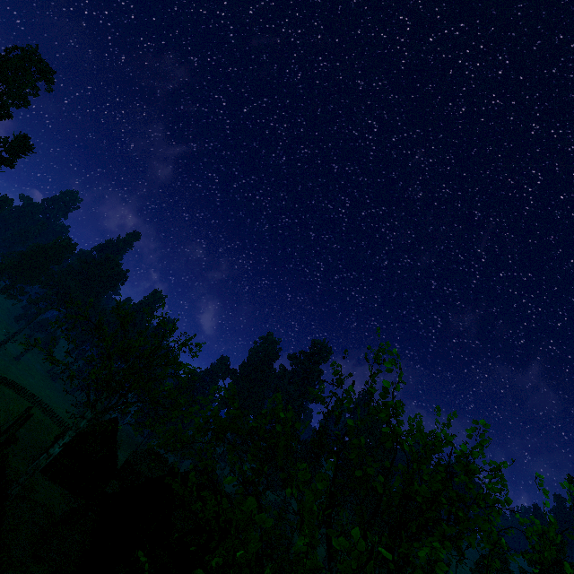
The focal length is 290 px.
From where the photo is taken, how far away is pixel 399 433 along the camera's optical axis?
5.71m

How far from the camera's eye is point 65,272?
257ft

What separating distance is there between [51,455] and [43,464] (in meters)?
0.63

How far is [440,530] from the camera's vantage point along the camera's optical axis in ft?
18.7

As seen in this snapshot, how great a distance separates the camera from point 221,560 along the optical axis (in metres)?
2.76

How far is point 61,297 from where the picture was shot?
77750 millimetres

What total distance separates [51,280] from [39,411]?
40801 mm

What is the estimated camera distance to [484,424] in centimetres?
675

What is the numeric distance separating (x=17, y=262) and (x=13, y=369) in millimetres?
25788

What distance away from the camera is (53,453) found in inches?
816

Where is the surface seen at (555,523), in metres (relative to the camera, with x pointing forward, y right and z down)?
(4.84, 4.53, 3.99)

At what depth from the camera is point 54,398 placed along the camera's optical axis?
232 ft

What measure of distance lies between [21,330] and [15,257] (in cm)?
2145

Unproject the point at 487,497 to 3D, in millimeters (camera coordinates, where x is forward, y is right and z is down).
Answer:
(5488, 3833, 4022)

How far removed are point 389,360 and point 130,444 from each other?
93.2 meters

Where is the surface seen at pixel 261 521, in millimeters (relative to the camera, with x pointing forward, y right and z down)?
(3213, -286, 2626)

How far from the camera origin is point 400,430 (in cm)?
582
